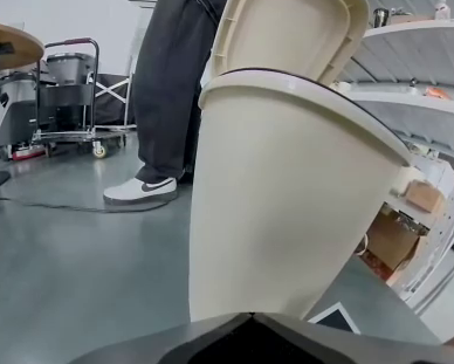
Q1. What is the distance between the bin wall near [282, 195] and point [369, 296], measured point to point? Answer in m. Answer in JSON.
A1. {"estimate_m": 0.603}

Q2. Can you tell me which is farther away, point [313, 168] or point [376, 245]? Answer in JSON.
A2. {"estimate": "point [376, 245]"}

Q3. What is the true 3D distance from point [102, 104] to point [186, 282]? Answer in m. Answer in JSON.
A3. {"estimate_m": 2.268}

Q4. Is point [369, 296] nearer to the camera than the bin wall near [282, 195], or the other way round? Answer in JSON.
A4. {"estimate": "bin wall near [282, 195]"}

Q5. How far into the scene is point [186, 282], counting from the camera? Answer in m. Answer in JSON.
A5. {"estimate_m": 0.381}

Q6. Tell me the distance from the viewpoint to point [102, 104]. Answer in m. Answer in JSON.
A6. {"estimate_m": 1.834}

